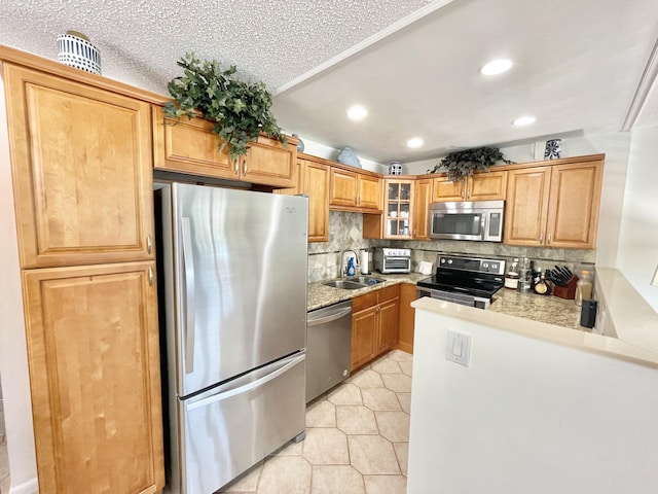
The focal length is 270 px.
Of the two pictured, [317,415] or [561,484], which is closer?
[561,484]

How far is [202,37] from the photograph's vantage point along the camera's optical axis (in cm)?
126

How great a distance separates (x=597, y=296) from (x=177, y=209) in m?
2.81

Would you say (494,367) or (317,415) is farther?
(317,415)

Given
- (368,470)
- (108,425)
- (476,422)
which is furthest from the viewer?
(368,470)

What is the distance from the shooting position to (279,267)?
66.0 inches

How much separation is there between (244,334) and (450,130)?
2.38 metres

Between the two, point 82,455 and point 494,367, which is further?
point 82,455

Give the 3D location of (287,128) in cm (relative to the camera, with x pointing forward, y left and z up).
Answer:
(249, 38, 110)

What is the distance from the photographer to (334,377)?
247 cm

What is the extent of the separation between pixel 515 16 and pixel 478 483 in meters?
1.87

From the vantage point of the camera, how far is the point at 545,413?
35.5 inches

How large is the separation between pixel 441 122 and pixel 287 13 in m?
1.59

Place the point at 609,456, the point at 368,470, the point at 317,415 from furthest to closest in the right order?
the point at 317,415 > the point at 368,470 > the point at 609,456

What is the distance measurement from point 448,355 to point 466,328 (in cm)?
14

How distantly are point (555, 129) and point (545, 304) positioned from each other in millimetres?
1536

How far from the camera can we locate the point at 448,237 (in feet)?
10.1

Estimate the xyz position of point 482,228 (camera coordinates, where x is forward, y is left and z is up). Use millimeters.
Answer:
(2859, -1631, 191)

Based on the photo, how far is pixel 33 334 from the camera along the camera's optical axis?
3.50 feet

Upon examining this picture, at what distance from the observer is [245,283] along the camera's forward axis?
4.99 feet

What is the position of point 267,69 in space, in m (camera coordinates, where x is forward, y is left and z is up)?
(1.52, 0.35, 1.00)

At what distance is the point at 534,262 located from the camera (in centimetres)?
292

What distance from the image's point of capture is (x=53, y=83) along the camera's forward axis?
1.05 metres
